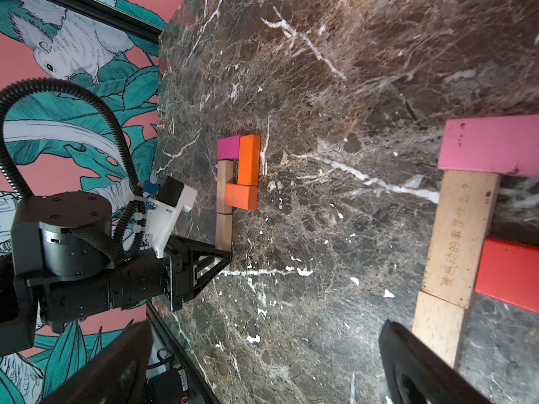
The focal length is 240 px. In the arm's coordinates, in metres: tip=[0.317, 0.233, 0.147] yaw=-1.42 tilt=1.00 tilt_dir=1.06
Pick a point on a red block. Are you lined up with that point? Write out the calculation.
Red block: pixel (529, 282)
Spot straight below the gripper: (402, 280)
Gap right in the image ≈ 0.066 m
Gap up in the image ≈ 0.013 m
Image right, in the arm's axes = (cos(yaw), sin(yaw)) = (cos(-1.42), sin(-1.42)) = (0.150, -0.989)
Image up, in the arm's axes = (-sin(yaw), cos(yaw)) = (0.989, 0.150)
Move = gap right × image right + gap up × image up = 0.066 × (0.150, -0.989) + 0.013 × (0.989, 0.150) = (0.023, -0.063) m
Target = tip + move = (0.317, 0.233) + (0.023, -0.063) = (0.340, 0.170) m
Distance to move = √(0.023² + (-0.063)²) = 0.067 m
Lined up (within 0.02 m)? 0.067 ≥ 0.02, so no
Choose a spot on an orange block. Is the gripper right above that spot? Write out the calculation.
Orange block: pixel (248, 153)
Spot straight below the gripper: (402, 280)
Gap right in the image ≈ -0.170 m
Gap up in the image ≈ 0.120 m
Image right, in the arm's axes = (cos(yaw), sin(yaw)) = (cos(-1.42), sin(-1.42)) = (0.150, -0.989)
Image up, in the arm's axes = (-sin(yaw), cos(yaw)) = (0.989, 0.150)
Move = gap right × image right + gap up × image up = -0.170 × (0.150, -0.989) + 0.120 × (0.989, 0.150) = (0.093, 0.186) m
Target = tip + move = (0.317, 0.233) + (0.093, 0.186) = (0.410, 0.419) m
Distance to move = √(0.093² + 0.186²) = 0.208 m
Lined up (within 0.02 m)? 0.208 ≥ 0.02, so no
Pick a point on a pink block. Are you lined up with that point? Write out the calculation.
Pink block: pixel (501, 153)
Spot straight below the gripper: (402, 280)
Gap right in the image ≈ 0.059 m
Gap up in the image ≈ 0.076 m
Image right, in the arm's axes = (cos(yaw), sin(yaw)) = (cos(-1.42), sin(-1.42)) = (0.150, -0.989)
Image up, in the arm's axes = (-sin(yaw), cos(yaw)) = (0.989, 0.150)
Move = gap right × image right + gap up × image up = 0.059 × (0.150, -0.989) + 0.076 × (0.989, 0.150) = (0.084, -0.047) m
Target = tip + move = (0.317, 0.233) + (0.084, -0.047) = (0.401, 0.186) m
Distance to move = √(0.084² + (-0.047)²) = 0.096 m
Lined up (within 0.02 m)? 0.096 ≥ 0.02, so no
